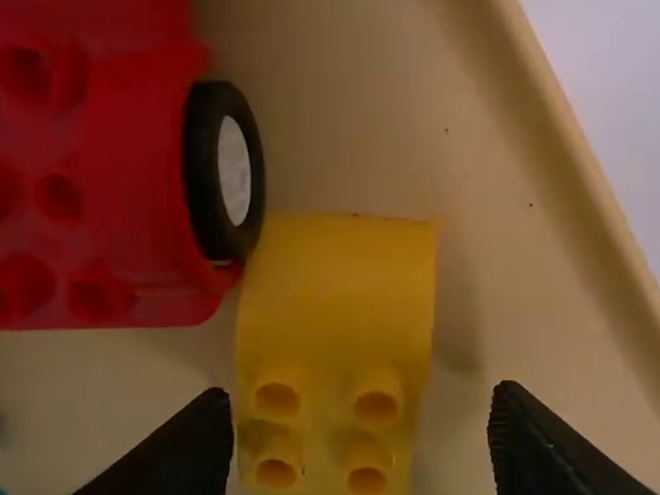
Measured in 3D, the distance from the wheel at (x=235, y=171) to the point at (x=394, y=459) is 5.6 centimetres.
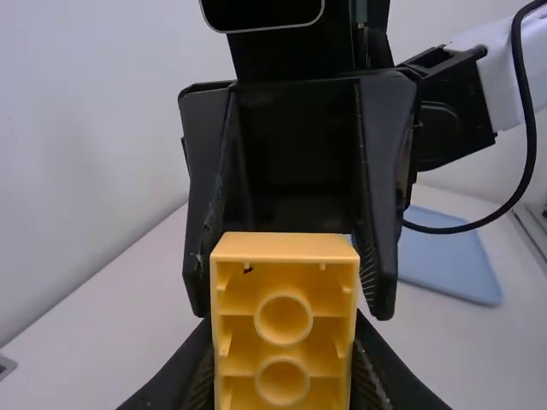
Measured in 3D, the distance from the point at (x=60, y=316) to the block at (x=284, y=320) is 41.5 centimetres.
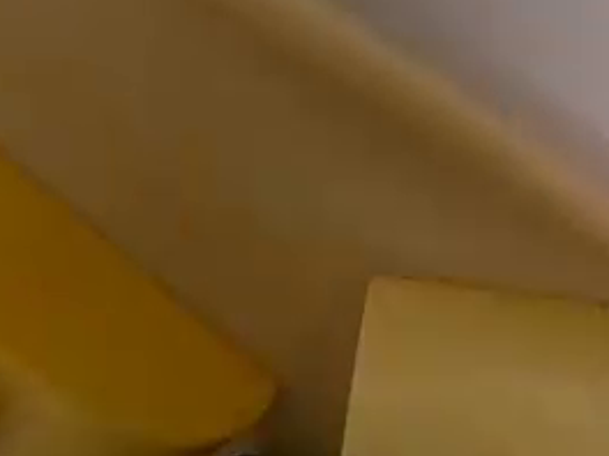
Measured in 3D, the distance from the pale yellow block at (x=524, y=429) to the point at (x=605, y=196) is 2.3 centimetres.
